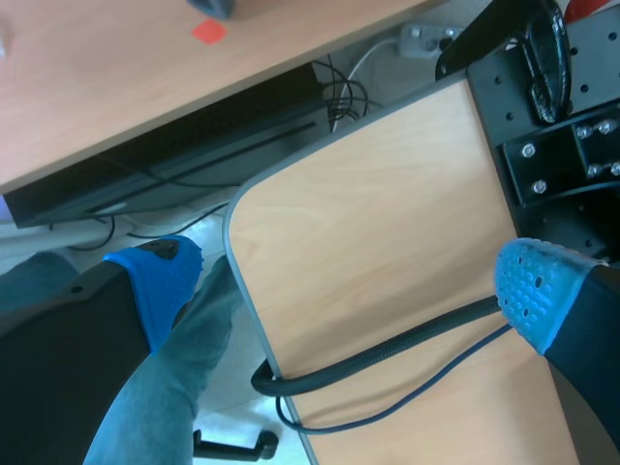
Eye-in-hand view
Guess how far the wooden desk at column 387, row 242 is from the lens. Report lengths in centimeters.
about 33.4 cm
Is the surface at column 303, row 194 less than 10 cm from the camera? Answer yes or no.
no
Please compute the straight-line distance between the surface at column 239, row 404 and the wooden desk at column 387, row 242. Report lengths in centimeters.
about 106.8 cm
